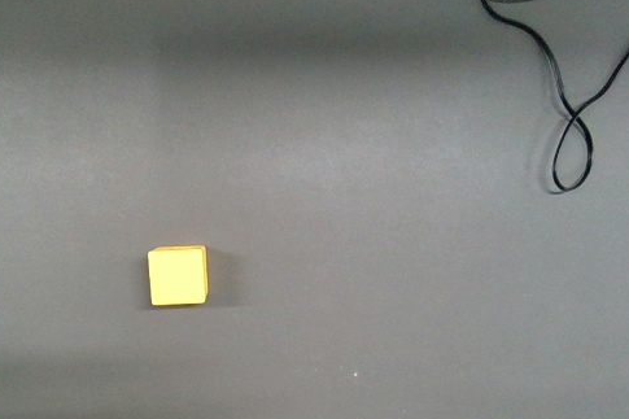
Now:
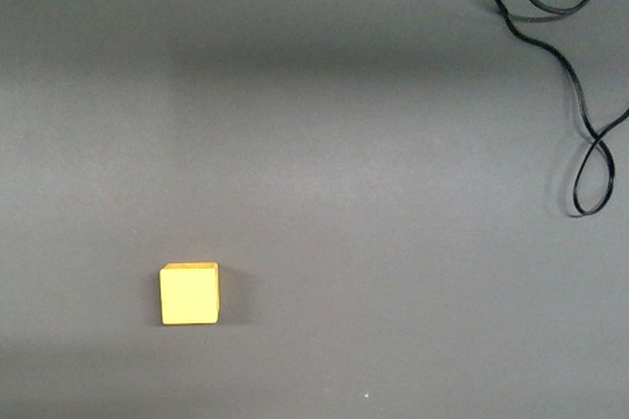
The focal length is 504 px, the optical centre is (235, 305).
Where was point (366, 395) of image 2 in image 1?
[355, 374]
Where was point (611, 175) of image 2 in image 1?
[589, 151]
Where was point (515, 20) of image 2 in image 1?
[491, 1]
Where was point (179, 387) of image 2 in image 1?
[171, 369]
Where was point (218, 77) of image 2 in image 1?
[202, 63]
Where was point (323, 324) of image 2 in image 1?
[311, 305]
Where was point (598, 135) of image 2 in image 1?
[575, 112]
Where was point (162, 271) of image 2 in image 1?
[150, 254]
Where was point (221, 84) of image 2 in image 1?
[204, 70]
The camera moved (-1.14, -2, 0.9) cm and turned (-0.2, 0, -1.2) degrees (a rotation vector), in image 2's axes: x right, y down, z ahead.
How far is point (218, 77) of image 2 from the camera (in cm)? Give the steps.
Same point in image 1: (202, 63)
Lens distortion: small
With the camera's turn undone = (202, 63) rotated by (0.2, 0, 1.2) degrees = (207, 60)
Disparity in y = 60 - 77 = -17 px
Pixels from centre = 60 - 305 = -245 px
Depth = (focal length · move down - pixels from centre · move ahead) / disparity = (504 · (-2) - (-245) · 0.9) / (-17) = (-1008 - (-220.5)) / (-17) = -787.5 / (-17) = 46.3 cm
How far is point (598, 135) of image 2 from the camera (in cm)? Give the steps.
Same point in image 1: (575, 112)
Lens distortion: small
With the camera's turn undone = (575, 112) rotated by (0.2, 0, 1.2) degrees = (579, 117)
Disparity in x = 579 - 598 = -19 px
Pixels from centre = 579 - 235 = 344 px
Depth = (focal length · move right - pixels from centre · move ahead) / disparity = (504 · (-1.14) - 344 · 0.9) / (-19) = (-574.56 - 309.6) / (-19) = -884.16 / (-19) = 46.5 cm
